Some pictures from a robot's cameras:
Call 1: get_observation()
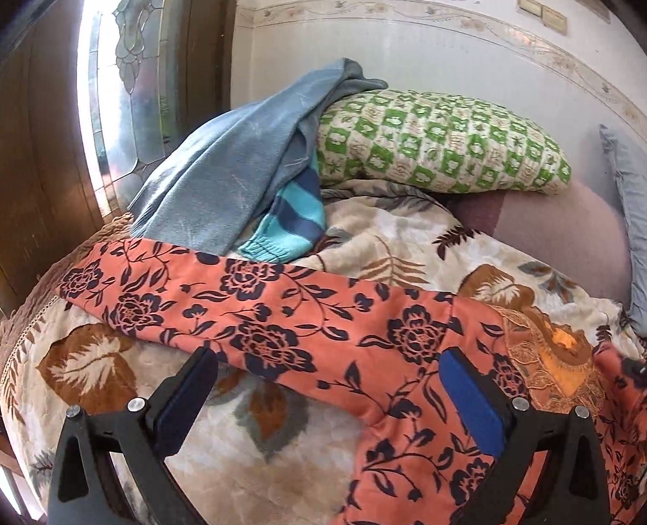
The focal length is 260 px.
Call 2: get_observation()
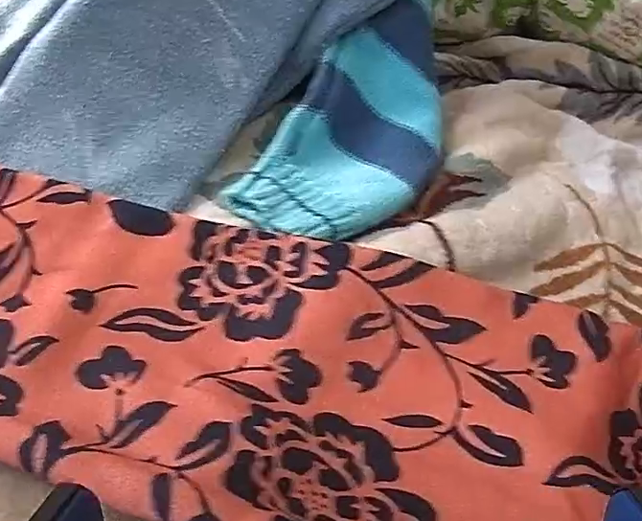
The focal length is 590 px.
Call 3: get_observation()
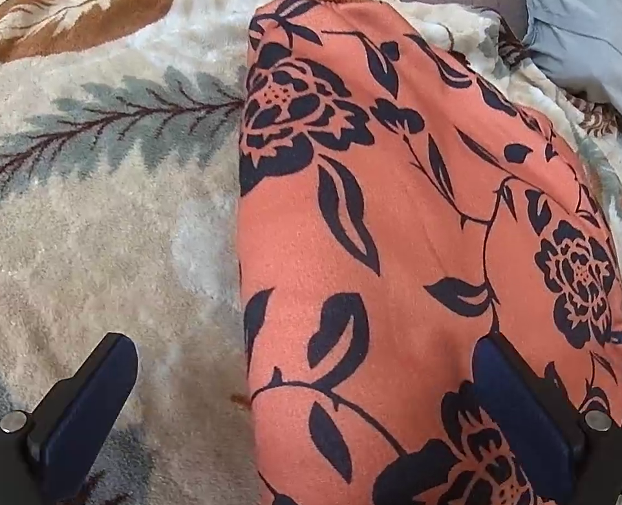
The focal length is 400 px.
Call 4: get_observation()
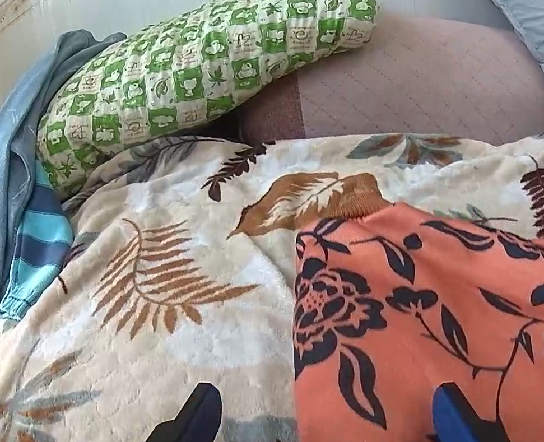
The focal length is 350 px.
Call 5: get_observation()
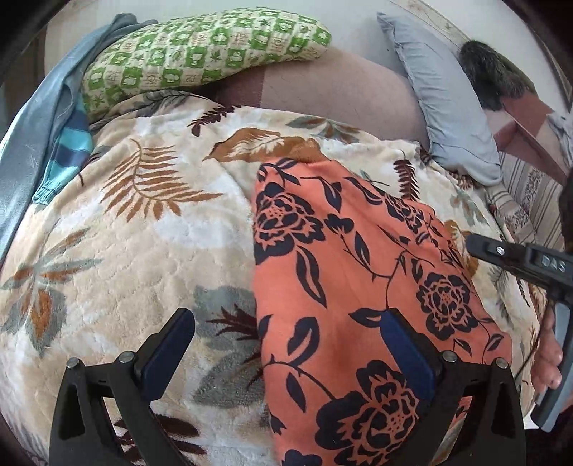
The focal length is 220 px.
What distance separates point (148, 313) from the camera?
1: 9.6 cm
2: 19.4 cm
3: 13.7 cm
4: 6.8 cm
3: 13.7 cm
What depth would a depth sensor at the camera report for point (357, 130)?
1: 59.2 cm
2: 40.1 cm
2: 40.1 cm
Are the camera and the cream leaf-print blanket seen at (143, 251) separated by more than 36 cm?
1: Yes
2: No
2: No
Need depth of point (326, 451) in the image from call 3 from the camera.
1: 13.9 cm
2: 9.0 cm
2: 9.0 cm
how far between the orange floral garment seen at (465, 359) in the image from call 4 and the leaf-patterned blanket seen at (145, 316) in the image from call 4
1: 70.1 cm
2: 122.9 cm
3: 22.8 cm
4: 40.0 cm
3: 22.8 cm
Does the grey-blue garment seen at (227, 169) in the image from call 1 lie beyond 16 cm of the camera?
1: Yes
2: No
1: Yes
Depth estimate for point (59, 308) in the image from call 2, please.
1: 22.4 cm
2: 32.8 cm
1: 22.4 cm
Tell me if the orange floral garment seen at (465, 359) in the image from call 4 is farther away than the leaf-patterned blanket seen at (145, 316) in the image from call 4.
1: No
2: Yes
1: No
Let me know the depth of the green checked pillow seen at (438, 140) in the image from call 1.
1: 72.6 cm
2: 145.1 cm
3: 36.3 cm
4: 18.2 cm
3: 36.3 cm
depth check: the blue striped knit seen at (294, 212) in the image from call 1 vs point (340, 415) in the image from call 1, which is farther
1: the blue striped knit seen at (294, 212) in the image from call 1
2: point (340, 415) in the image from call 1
1: the blue striped knit seen at (294, 212) in the image from call 1
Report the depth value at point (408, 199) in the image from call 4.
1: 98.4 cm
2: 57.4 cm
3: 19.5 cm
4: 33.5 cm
4: 33.5 cm
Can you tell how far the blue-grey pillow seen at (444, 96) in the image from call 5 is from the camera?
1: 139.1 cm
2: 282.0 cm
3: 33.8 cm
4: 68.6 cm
3: 33.8 cm
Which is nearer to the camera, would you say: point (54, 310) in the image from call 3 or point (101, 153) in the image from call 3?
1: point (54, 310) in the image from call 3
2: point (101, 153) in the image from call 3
1: point (54, 310) in the image from call 3
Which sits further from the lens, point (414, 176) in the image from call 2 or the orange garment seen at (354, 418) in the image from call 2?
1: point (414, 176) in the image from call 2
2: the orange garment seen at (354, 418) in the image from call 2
1: point (414, 176) in the image from call 2
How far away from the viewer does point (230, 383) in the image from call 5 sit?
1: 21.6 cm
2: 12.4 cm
2: 12.4 cm
